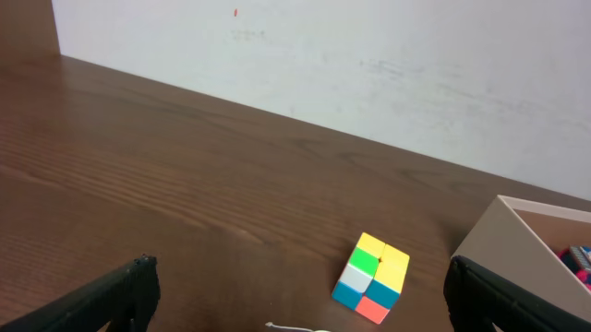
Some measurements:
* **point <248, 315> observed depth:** 25.2 cm
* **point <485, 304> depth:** 7.5 cm
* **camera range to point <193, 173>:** 39.5 cm
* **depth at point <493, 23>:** 48.9 cm
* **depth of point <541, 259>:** 24.2 cm
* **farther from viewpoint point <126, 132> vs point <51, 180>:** Point <126, 132>
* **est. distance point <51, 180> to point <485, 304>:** 40.6 cm
